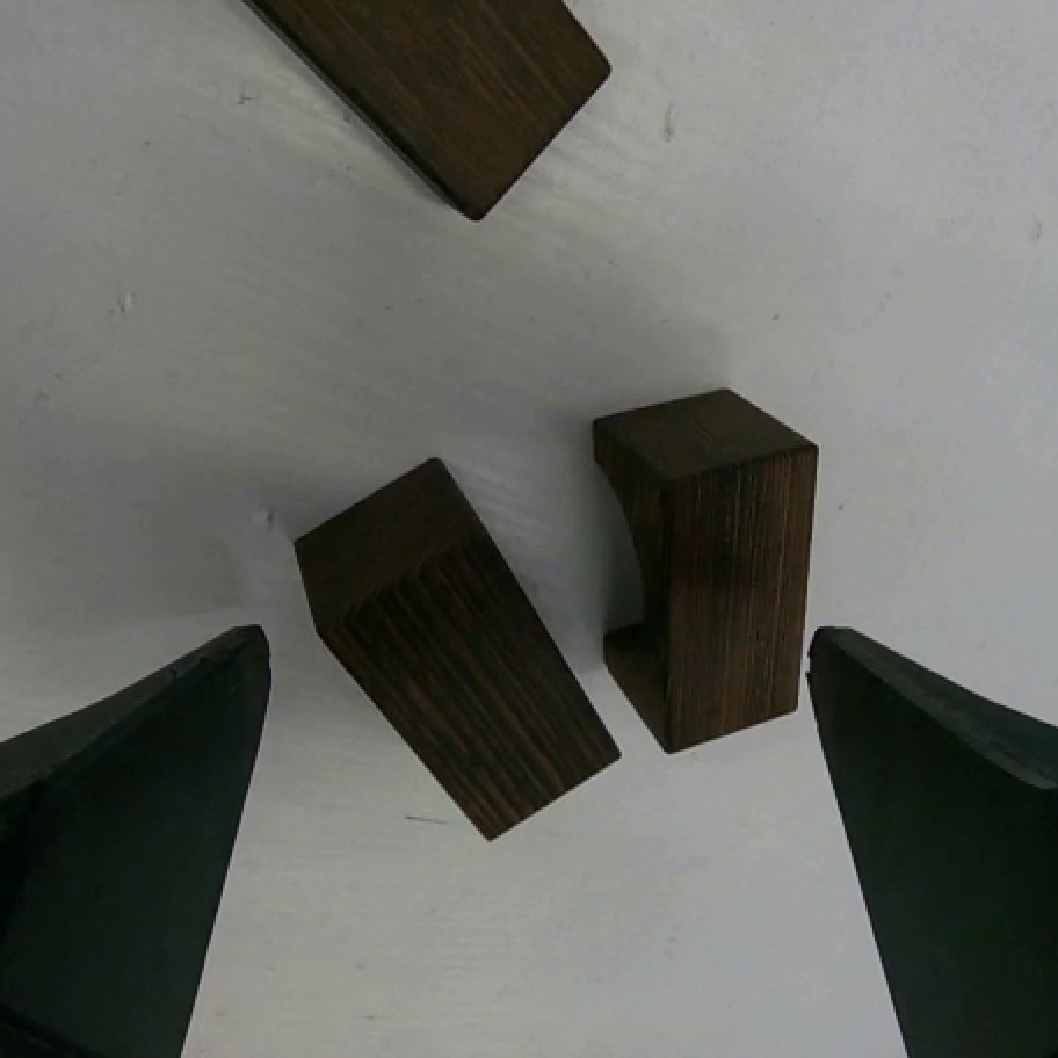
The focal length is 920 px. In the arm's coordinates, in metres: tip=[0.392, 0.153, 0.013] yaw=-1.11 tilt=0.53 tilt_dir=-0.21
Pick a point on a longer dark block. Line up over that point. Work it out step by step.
Longer dark block: at (411, 49)
Spot straight below the gripper: (548, 625)
Offset right in the image ≈ -0.015 m
Offset up in the image ≈ 0.084 m
Image right, in the arm's axes = (cos(yaw), sin(yaw)) = (cos(-1.11), sin(-1.11)) = (0.445, -0.896)
Image up, in the arm's axes = (-sin(yaw), cos(yaw)) = (0.896, 0.445)
Move = offset right × image right + offset up × image up = -0.015 × (0.445, -0.896) + 0.084 × (0.896, 0.445) = (0.069, 0.051) m
Target = tip + move = (0.392, 0.153) + (0.069, 0.051) = (0.461, 0.204) m
Distance to move = √(0.069² + 0.051²) = 0.086 m
Already lined up (within 0.02 m)? 0.086 ≥ 0.02, so no
